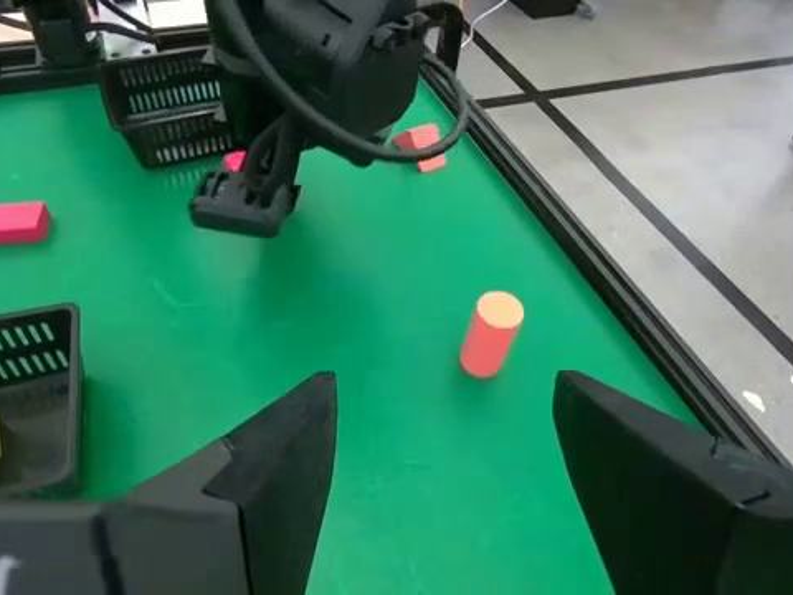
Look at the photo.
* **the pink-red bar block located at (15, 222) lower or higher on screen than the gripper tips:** higher
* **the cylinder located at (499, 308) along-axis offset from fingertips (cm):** 21
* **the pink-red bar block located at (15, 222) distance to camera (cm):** 40
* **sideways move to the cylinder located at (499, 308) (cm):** right: 5
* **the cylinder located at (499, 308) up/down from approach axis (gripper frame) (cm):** down: 6
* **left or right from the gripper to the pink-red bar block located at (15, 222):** left
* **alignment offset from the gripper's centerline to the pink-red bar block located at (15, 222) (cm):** left: 30, down: 3
